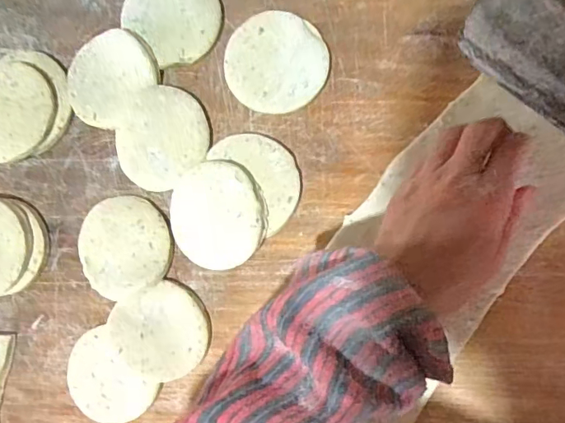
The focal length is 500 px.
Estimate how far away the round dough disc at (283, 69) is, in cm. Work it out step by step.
Opposite edges: (223, 62), (330, 62)
Actual size ≈ 8.0 cm
Size in pixels = 330 - 223 = 107 px
Distance from the camera = focal length * actual size / size in pixels = 500 * 8.0 / 107 = 37.4 cm
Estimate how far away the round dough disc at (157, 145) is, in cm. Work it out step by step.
Opposite edges: (162, 84), (162, 192)
Actual size ≈ 8.4 cm
Size in pixels = 192 - 84 = 108 px
Distance from the camera = focal length * actual size / size in pixels = 500 * 8.4 / 108 = 38.9 cm
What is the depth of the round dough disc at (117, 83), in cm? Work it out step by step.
Opposite edges: (144, 42), (75, 115)
Actual size ≈ 7.8 cm
Size in pixels = sqrt((144 - 75)^2 + (115 - 42)^2) = 100 px
Distance from the camera = focal length * actual size / size in pixels = 500 * 7.8 / 100 = 39.0 cm
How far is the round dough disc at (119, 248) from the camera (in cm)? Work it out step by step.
Opposite edges: (116, 196), (116, 301)
Actual size ≈ 8.3 cm
Size in pixels = 301 - 196 = 105 px
Distance from the camera = focal length * actual size / size in pixels = 500 * 8.3 / 105 = 39.5 cm
